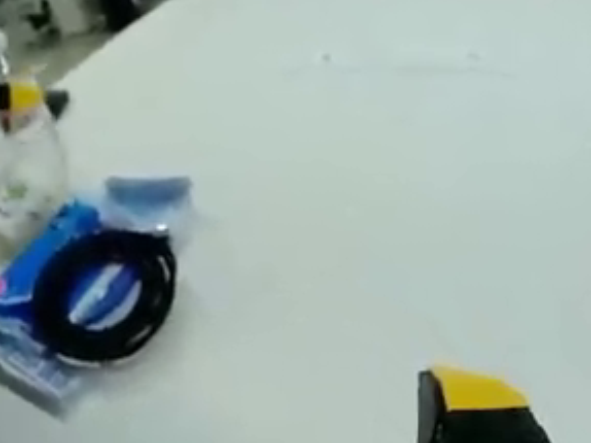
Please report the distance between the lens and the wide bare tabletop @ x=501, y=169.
35.5 cm.
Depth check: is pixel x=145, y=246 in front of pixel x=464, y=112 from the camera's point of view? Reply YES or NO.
YES.
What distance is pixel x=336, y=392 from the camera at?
24.4 cm.
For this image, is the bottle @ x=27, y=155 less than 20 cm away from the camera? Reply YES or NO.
NO.
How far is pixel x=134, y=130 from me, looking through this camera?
50.1 cm.
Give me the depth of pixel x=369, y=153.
39.9 cm.
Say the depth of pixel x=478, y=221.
31.9 cm.
